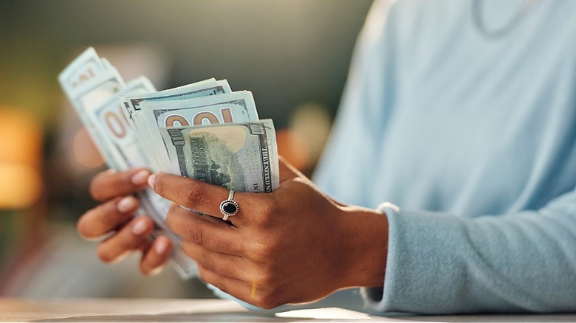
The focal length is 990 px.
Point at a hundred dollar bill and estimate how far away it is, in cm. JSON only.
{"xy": [103, 128], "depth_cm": 62.3}
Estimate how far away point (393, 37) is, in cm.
80.8
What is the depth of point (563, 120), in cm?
61.3
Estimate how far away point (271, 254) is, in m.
0.483
